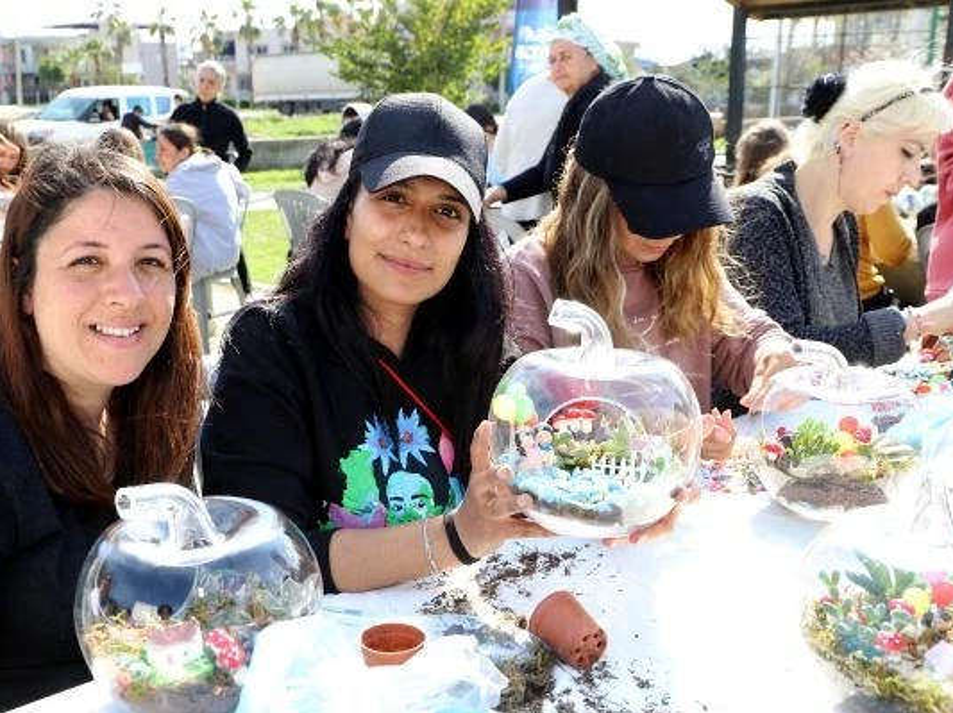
[request] Please compare the woman wearing black cap at column 378, row 363 and the woman with blonde hair and cap at column 648, row 247 and say which is nearer to the camera.
[reply] The woman wearing black cap
[request] Depth reading at the terracotta flower pot at column 569, row 629?
[reply] About 1.36 m
[request] Is it the case that the black baseball cap at column 655, row 156 is closer to the camera than the round glass terrarium at column 596, row 431?
[reply] Nope
[request] From where this photo was taken, how far away is the red lanyard?
[reply] About 1.71 m
[request] What's the 3D distance the black baseball cap at column 655, row 156 to the red lanyard at column 430, row 413?
[reply] About 0.44 m
[request] Range to pixel column 485, row 363?
[reply] About 1.74 m
[request] Tell me how far into the scene pixel column 506, row 565 sits, measured from the camera.
[reply] About 1.56 m
